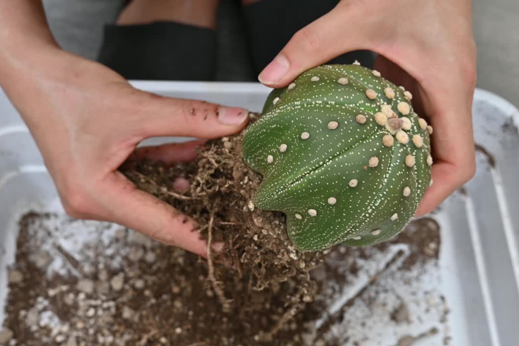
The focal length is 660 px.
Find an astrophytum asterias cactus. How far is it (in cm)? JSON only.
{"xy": [340, 156], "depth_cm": 36.0}
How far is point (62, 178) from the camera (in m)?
0.46
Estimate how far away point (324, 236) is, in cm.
39.0
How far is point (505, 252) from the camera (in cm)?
53.4
